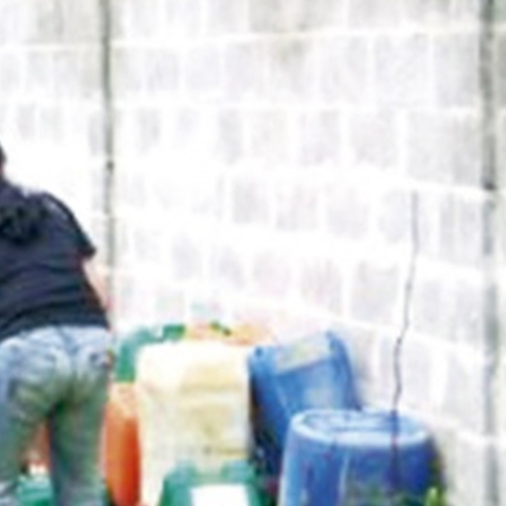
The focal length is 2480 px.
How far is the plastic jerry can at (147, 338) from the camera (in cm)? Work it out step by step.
Edge pixels: (115, 380), (182, 323)
Real size ≈ 33.1 cm
Size in the image = √((182 - 115)² + (380 - 323)²) = 88 px
Depth = focal length × real size / size in the image = 2480 × 33.1 / 88 = 932.8 cm
